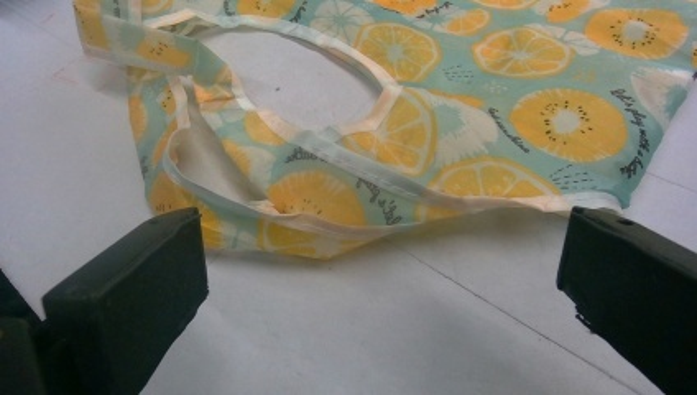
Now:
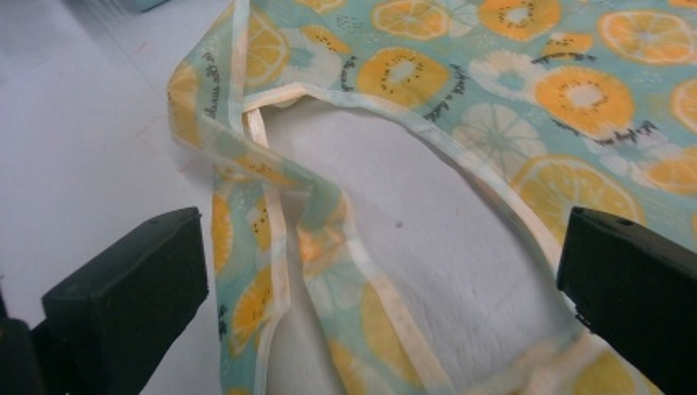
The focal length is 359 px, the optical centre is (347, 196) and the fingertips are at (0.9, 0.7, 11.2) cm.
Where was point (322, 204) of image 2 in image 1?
[208, 62]
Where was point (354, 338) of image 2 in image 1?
[239, 135]
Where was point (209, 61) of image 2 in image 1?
out of view
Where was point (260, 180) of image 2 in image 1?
[163, 71]
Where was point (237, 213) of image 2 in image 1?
[148, 100]
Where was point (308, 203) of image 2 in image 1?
[196, 58]
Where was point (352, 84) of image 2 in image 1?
[233, 10]
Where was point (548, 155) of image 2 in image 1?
[374, 22]
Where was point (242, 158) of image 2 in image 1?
[142, 44]
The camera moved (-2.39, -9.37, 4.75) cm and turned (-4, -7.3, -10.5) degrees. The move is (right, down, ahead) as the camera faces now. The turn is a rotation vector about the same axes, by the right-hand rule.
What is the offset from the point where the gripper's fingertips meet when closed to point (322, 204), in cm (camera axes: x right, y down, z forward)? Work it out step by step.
Match in image 1: (208, 62)
Lens distortion: small
With the camera's turn undone = (208, 62) rotated by (4, 7.3, 10.5) degrees = (283, 19)
Parallax in y = 19 - 204 = -185 px
Pixels from centre = 19 - 196 = -177 px
Depth = (focal length · move down - pixels from centre · move ahead) / parallax = (359 · (-9.37) - (-177) · 4.75) / (-185) = (-3363.83 - (-840.75)) / (-185) = -2523.08 / (-185) = 13.6 cm
Right of the camera = (x - centre x) · depth / focal length = (322 - 347) · 13.6 / 359 = -0.9 cm
Down from the camera = (y - centre y) · depth / focal length = (204 - 196) · 13.6 / 359 = 0.3 cm
From the fingertips = (right, down, depth) - fingertips = (-0.9, 0.3, 13.6) - (0.9, 0.7, 11.2) = (-1.8, -0.4, 2.4) cm
Would closing now pinch that exact spot? no
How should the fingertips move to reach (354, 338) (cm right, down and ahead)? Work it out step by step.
Match in image 1: (239, 135)
Lens distortion: small
With the camera's turn undone = (239, 135) rotated by (4, 7.3, 10.5) degrees = (301, 97)
Parallax in y = 97 - 338 = -241 px
Pixels from centre = 97 - 196 = -99 px
Depth = (focal length · move down - pixels from centre · move ahead) / parallax = (359 · (-9.37) - (-99) · 4.75) / (-241) = (-3363.83 - (-470.25)) / (-241) = -2893.58 / (-241) = 12.0 cm
Right of the camera = (x - centre x) · depth / focal length = (354 - 347) · 12.0 / 359 = 0.2 cm
Down from the camera = (y - centre y) · depth / focal length = (338 - 196) · 12.0 / 359 = 4.7 cm
From the fingertips = (right, down, depth) - fingertips = (0.2, 4.7, 12.0) - (0.9, 0.7, 11.2) = (-0.7, 4.0, 0.8) cm
Would closing now pinch that exact spot? no
